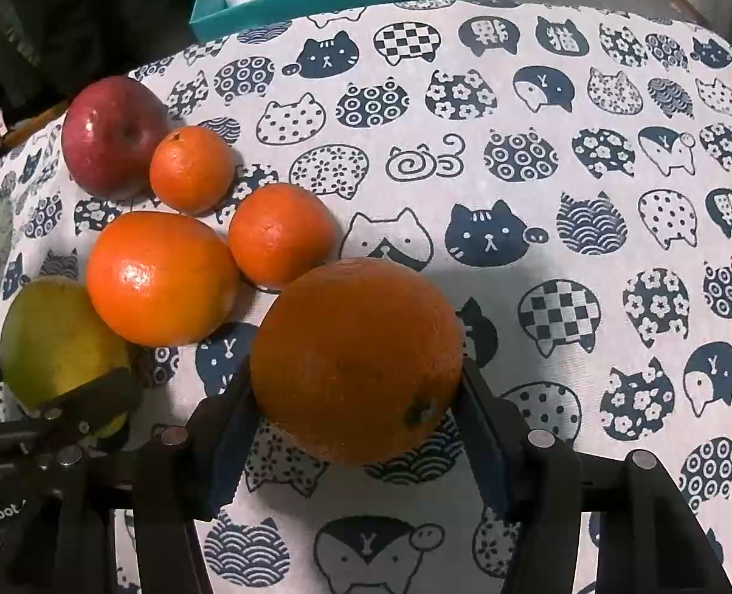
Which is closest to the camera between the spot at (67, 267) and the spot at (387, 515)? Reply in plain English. The spot at (387, 515) is the nearer one.
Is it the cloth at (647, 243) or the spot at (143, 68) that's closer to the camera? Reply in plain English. The cloth at (647, 243) is nearer the lens.
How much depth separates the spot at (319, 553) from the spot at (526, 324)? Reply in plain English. The spot at (526, 324) is 2.6 cm farther back.
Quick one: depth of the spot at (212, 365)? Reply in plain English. It's 16.1 cm away.
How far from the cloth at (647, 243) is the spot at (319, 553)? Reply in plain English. I'd say 20.5 cm.
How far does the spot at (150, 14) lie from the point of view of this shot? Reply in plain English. About 38.8 cm from the camera.
